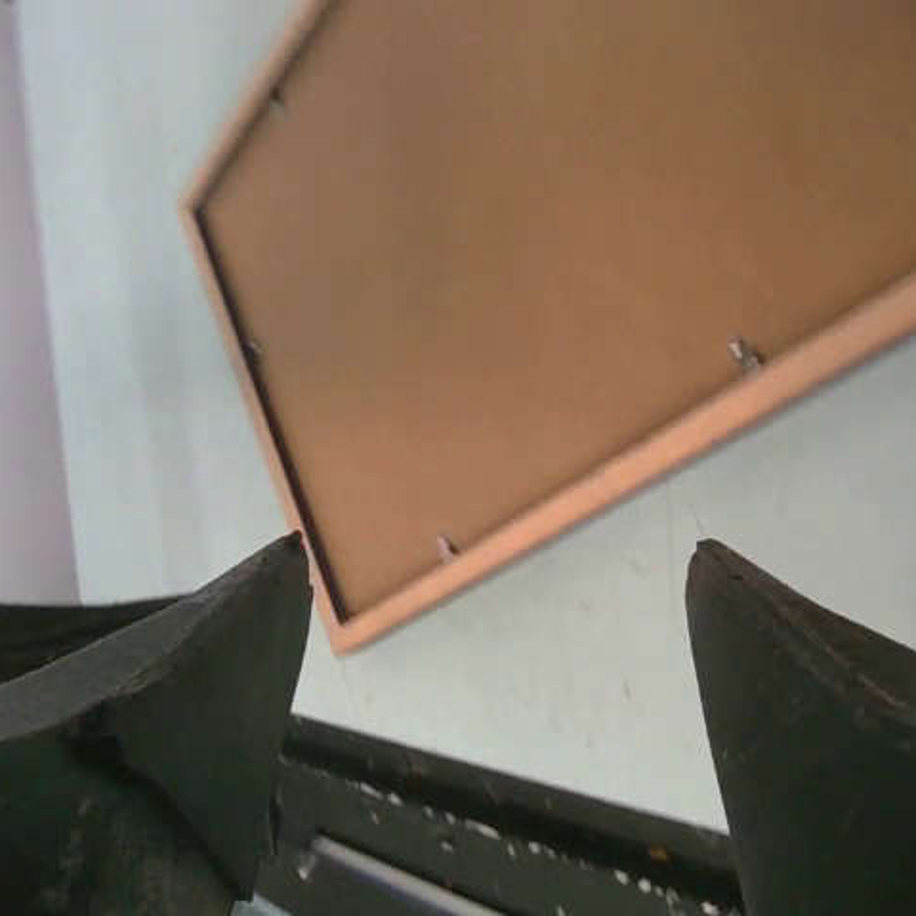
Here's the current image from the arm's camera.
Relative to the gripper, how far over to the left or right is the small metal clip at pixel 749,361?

Roughly 3.8 inches right.

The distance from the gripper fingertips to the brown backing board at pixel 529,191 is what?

Something like 10.9 inches.

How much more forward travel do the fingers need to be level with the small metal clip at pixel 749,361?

The small metal clip at pixel 749,361: 5.8 inches.

